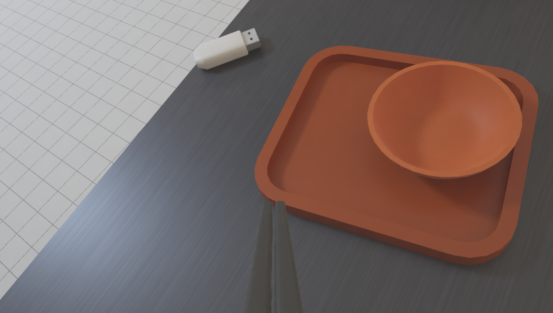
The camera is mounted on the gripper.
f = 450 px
**Question:** Quick check: fingertips to the plug, along the approach axis, how far in mm?
**Answer:** 209 mm.

**Question:** Is the pointing axis of your fingers within 50 mm of the tray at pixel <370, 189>? Reply YES or NO.
**Answer:** NO.

**Question:** Measure the gap from the fingertips to the bowl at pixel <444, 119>. Use mm.
**Answer:** 160 mm.

**Question:** Is the gripper lined up with the spot at pixel <244, 175> to within 30 mm? Reply YES or NO.
**Answer:** NO.

**Question:** If I'm the end effector, what's the offset to the spot at pixel <277, 47> from my fingertips in mm?
**Answer:** 2 mm to the right, 1 mm up and 217 mm forward.

**Question:** sideways + vertical offset from gripper axis to the plug
Use mm.
**Answer:** 37 mm to the left and 1 mm up.

**Question:** In this picture, how far from the camera is the tray in mm?
**Answer:** 259 mm.

